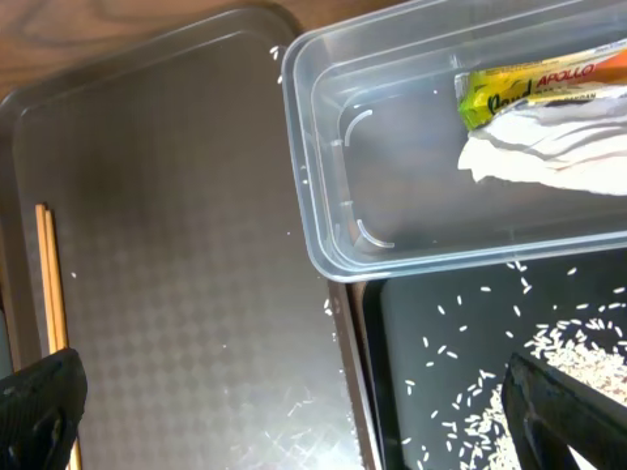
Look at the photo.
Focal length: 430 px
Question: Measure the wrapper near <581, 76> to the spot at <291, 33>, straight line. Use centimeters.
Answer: 19.8

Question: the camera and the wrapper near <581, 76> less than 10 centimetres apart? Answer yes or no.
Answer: No

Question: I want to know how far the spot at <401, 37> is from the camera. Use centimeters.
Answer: 27.1

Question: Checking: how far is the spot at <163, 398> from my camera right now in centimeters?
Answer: 34.4

